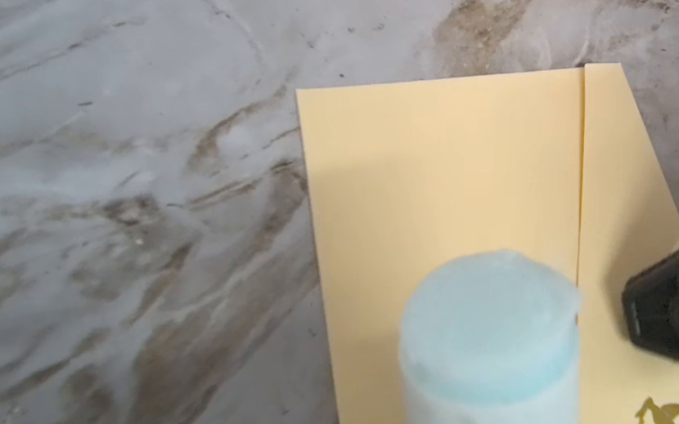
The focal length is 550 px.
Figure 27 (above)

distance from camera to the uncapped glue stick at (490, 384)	2.4 in
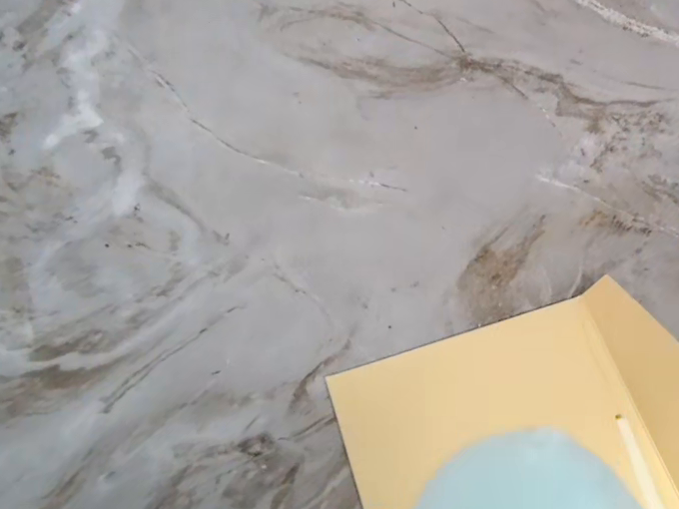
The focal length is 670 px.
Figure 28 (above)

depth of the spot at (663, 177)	12.2 in
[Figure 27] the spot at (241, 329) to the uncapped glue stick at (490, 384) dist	3.6 in
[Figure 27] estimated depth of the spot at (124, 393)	5.5 in
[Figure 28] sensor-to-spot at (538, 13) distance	15.0 in
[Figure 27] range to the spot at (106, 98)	6.6 in
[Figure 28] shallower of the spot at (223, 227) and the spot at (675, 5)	the spot at (223, 227)
